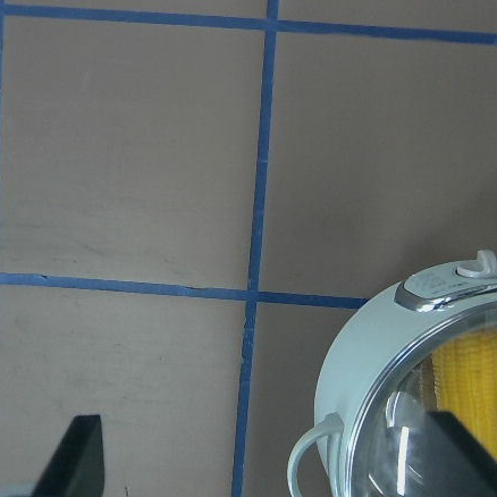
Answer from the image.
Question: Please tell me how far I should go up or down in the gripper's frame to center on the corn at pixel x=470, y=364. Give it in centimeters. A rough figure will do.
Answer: Move the gripper 6 centimeters down.

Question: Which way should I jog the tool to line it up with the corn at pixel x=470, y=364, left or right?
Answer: Looks like right.

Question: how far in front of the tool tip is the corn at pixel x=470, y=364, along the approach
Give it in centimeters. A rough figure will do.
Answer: Approximately 21 centimeters.

